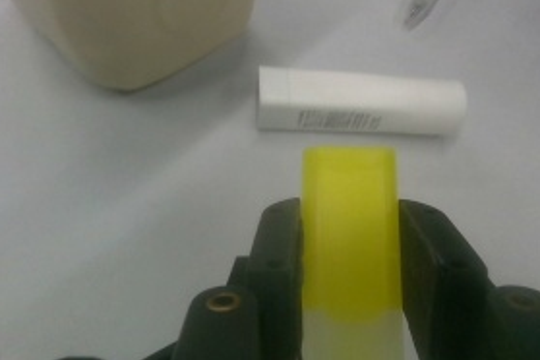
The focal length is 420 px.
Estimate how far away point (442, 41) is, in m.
0.228
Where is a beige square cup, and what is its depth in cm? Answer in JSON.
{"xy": [126, 20], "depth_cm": 13.5}
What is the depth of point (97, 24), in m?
0.133
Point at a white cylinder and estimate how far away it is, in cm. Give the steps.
Location: (360, 107)
Edge pixels: (255, 98), (466, 105)
Apparent span = sqrt((466 - 255)^2 + (105 - 98)^2) = 211 px
Actual span: about 9.0 cm
Distance from the camera = focal length * actual span / apparent span = 420 * 9.0 / 211 = 17.9 cm
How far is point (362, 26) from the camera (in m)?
0.219
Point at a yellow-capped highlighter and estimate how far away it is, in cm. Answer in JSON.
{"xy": [349, 239], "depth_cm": 8.4}
